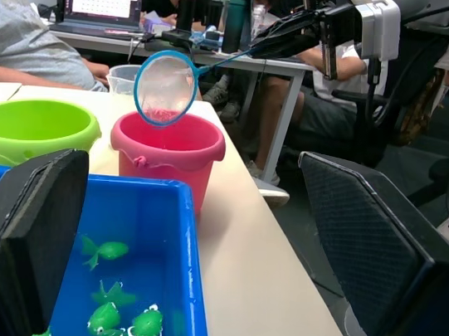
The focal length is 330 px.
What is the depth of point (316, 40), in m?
0.34
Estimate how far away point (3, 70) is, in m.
0.81
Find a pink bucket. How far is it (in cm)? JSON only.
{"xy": [173, 157], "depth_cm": 29.6}
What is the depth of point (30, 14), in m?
1.00
